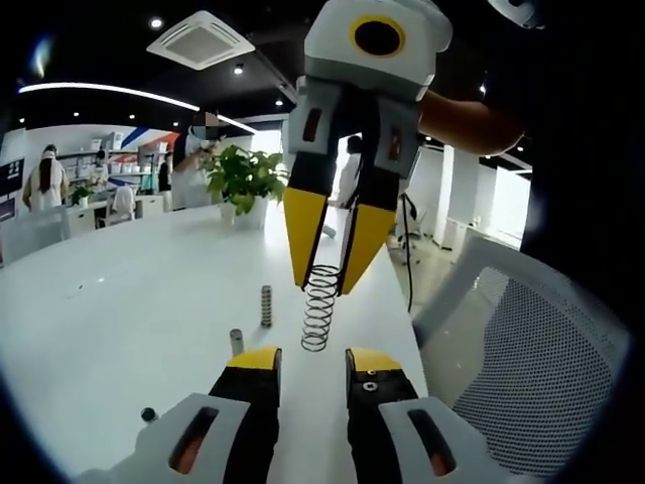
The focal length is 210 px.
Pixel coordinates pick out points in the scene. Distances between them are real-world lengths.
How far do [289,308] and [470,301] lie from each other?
26.5 cm

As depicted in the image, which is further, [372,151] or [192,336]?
[192,336]

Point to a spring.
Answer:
(320, 309)

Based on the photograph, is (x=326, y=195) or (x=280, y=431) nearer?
(x=326, y=195)

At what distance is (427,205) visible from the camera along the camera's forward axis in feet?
14.475

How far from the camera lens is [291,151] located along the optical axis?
10.4 cm

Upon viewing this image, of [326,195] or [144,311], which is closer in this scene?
[326,195]

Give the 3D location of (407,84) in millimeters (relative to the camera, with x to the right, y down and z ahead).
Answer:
(55, -100, 90)

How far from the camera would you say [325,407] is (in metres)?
0.154

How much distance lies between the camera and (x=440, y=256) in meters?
3.697

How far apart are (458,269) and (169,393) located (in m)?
0.383

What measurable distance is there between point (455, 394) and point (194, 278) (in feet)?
1.476

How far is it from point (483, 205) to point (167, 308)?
5.345m

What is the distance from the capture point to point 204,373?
0.549ft

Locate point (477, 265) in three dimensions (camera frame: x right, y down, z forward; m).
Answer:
(0.225, 0.022, 0.236)

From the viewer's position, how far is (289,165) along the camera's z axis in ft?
0.340

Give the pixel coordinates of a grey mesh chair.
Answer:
(545,342)

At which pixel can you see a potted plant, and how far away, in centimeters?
(242,176), 70.5 centimeters

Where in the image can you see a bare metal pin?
(235, 340)

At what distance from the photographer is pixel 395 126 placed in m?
0.108

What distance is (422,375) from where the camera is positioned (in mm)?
191
